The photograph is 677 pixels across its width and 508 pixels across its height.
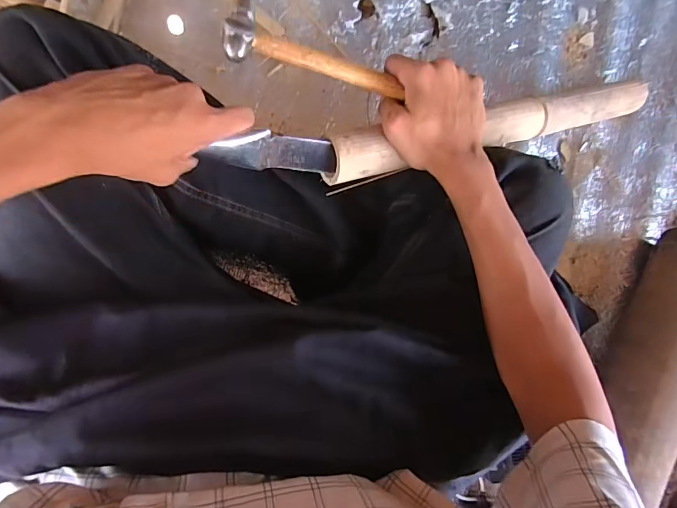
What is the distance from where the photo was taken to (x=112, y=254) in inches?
15.39

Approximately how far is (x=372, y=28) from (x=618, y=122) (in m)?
0.405

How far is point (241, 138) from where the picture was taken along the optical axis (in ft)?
1.221

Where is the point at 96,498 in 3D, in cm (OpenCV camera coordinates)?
(-18.4, 18.5, 31.8)

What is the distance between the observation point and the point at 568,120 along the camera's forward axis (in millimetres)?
539

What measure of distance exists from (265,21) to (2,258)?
0.461m

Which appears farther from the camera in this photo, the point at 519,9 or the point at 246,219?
the point at 519,9

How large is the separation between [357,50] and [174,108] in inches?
15.42

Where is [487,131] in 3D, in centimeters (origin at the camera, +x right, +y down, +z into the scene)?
(17.2, -14.2, 48.6)

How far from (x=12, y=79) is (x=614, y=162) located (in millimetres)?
747

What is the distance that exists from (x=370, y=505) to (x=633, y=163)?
625 mm

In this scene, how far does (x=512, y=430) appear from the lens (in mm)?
408

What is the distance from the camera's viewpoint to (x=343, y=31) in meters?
0.625

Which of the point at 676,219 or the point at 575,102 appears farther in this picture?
the point at 676,219

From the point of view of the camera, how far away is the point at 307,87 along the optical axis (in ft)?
2.001

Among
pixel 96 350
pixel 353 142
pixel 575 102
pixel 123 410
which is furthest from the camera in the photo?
pixel 575 102

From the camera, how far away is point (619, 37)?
0.659m

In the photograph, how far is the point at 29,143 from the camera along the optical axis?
0.899 ft

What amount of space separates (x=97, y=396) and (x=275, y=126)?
0.416 metres

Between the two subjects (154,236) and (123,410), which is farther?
(154,236)

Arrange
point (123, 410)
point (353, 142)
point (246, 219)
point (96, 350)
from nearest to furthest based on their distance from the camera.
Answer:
1. point (123, 410)
2. point (96, 350)
3. point (353, 142)
4. point (246, 219)

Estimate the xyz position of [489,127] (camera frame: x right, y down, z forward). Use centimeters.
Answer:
(17.4, -14.5, 48.3)

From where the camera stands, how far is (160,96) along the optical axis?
317 millimetres
